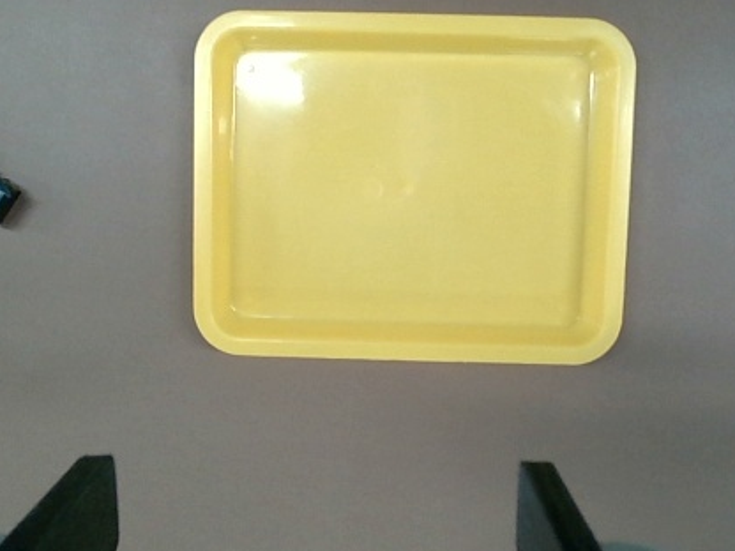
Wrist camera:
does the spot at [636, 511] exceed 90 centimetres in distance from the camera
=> no
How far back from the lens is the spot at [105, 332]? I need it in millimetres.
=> 571 millimetres
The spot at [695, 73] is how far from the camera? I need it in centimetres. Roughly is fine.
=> 53 centimetres
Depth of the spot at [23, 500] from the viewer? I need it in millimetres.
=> 594 millimetres
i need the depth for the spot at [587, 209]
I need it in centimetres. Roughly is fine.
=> 55 centimetres
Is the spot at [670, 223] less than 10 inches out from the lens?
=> no
